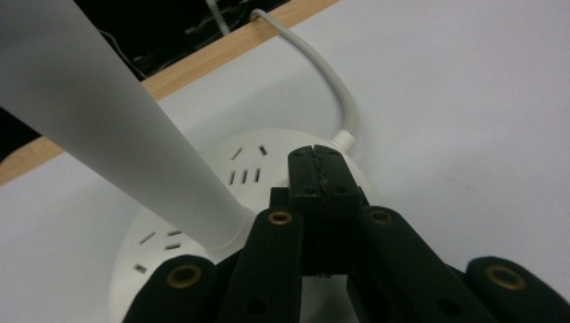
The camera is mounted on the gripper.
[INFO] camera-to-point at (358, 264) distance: 74 mm.
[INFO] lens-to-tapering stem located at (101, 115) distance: 60 mm.
